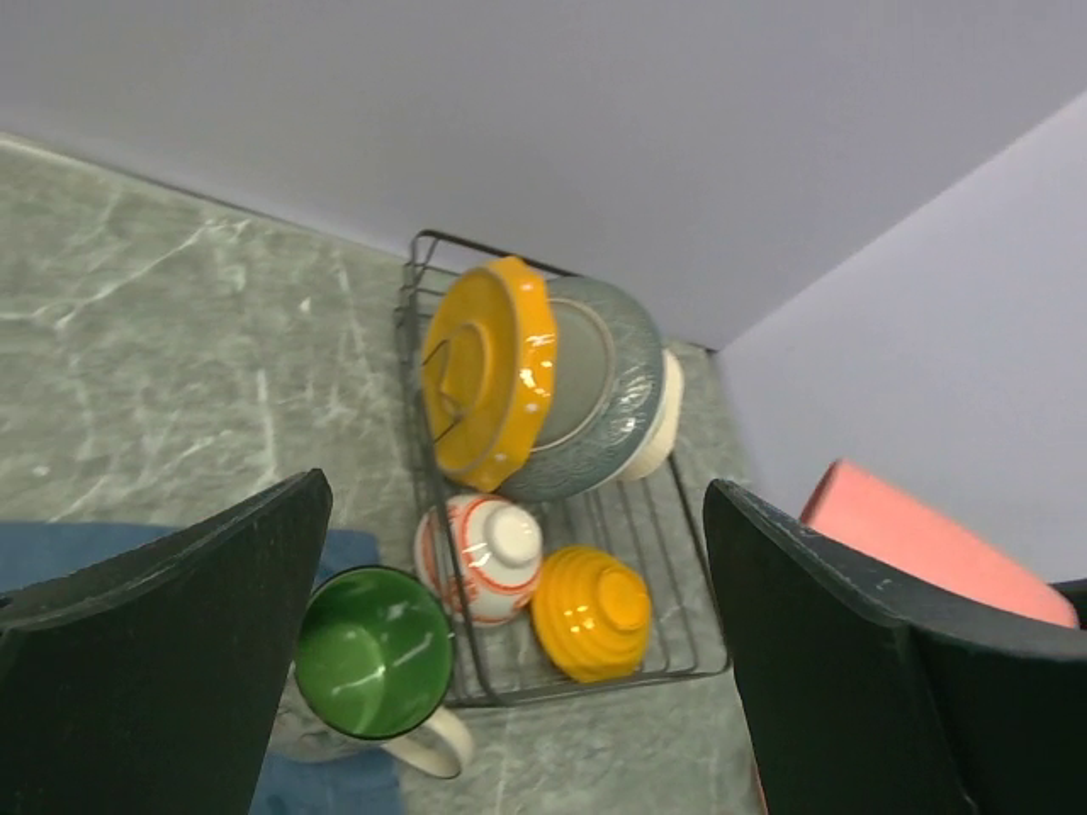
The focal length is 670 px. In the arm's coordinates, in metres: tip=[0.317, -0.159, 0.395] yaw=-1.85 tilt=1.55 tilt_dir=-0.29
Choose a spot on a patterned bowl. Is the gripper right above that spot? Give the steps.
Patterned bowl: pixel (608, 365)
Going straight down, the gripper lands at: (165, 757)
Error right in the image: about 0.209 m
Error up in the image: about 0.295 m
Image right, in the arm's axes = (cos(yaw), sin(yaw)) = (cos(-1.85), sin(-1.85)) = (-0.276, -0.961)
Image up, in the arm's axes = (-sin(yaw), cos(yaw)) = (0.961, -0.276)
Move = error right * image right + error up * image up = 0.209 * (-0.276, -0.961) + 0.295 * (0.961, -0.276) = (0.226, -0.282) m
Target = tip + move = (0.317, -0.159) + (0.226, -0.282) = (0.543, -0.441) m
Length of the move = sqrt(0.226^2 + (-0.282)^2) = 0.361 m
Lined up (within 0.02 m)? 0.361 >= 0.02, so no
